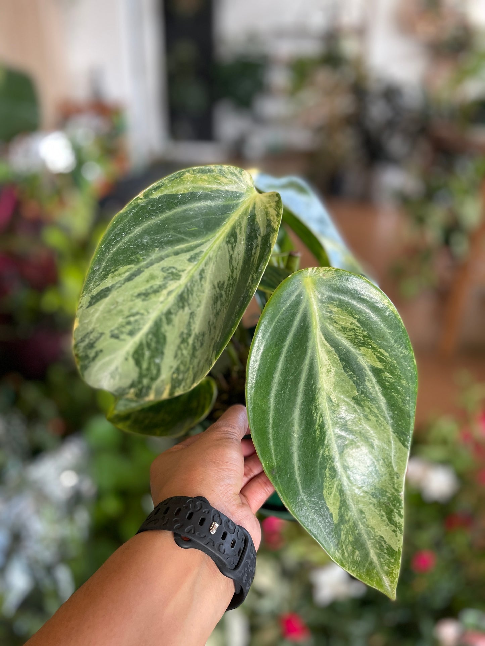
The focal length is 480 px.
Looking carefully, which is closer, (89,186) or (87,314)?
(87,314)

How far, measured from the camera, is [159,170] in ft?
13.1

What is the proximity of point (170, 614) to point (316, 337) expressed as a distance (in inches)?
8.3

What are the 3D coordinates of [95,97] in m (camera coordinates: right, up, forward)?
(-1.23, 1.88, 3.98)

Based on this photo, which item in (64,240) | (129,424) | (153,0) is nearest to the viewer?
(129,424)

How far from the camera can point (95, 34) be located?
4.23m

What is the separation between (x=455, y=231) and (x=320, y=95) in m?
2.57

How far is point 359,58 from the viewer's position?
161 inches

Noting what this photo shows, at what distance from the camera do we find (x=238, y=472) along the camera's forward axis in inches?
14.1

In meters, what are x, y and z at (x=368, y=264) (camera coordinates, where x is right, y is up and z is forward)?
(0.79, 0.37, 3.01)

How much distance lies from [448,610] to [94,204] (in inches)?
65.5

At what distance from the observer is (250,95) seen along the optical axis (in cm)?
523

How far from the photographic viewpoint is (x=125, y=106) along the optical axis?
4.09 meters

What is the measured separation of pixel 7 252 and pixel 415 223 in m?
1.97

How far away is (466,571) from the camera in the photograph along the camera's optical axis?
1124mm

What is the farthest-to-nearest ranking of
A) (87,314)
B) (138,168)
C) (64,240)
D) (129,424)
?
(138,168), (64,240), (129,424), (87,314)

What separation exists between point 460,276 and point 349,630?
178 centimetres

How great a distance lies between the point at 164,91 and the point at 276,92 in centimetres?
127

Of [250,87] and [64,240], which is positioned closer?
[64,240]

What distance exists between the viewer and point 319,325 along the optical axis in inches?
13.0

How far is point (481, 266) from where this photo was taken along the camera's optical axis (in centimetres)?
226

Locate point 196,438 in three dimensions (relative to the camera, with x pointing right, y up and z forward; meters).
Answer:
(-0.04, -0.09, 0.39)

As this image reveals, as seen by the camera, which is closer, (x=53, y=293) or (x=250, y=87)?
(x=53, y=293)
